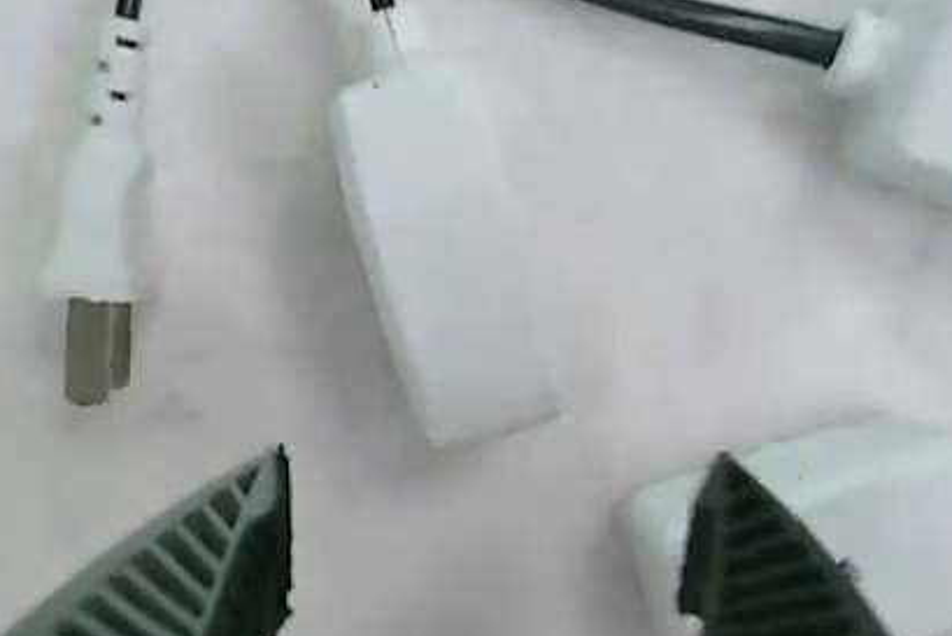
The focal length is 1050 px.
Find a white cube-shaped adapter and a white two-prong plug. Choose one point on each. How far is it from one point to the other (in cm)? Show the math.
White cube-shaped adapter: pixel (427, 189), depth ≈ 14.1 cm
White two-prong plug: pixel (101, 269), depth ≈ 15.5 cm
Difference across the image ≈ 4.8 cm
Depth difference = 15.5 - 14.1 = 1.4 cm
Distance = √(difference across the image² + depth difference²) = √(4.8² + 1.4²) = 5.0 cm
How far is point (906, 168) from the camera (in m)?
0.141
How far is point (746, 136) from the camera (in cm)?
15.6
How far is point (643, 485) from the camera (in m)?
0.167
